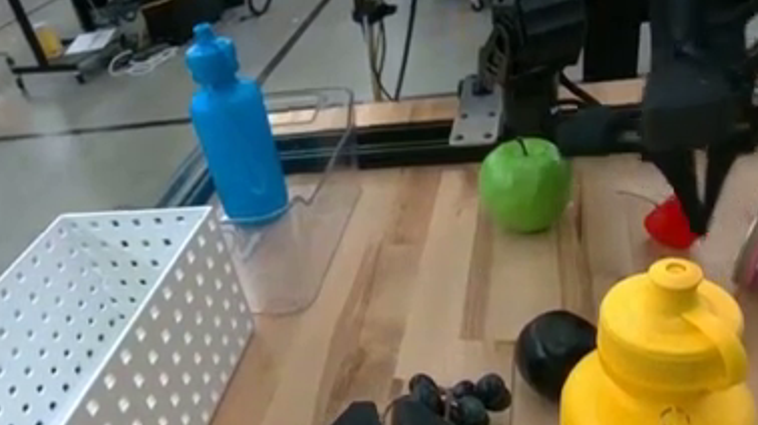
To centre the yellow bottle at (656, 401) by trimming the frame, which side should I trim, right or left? left
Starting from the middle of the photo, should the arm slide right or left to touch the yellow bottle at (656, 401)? right
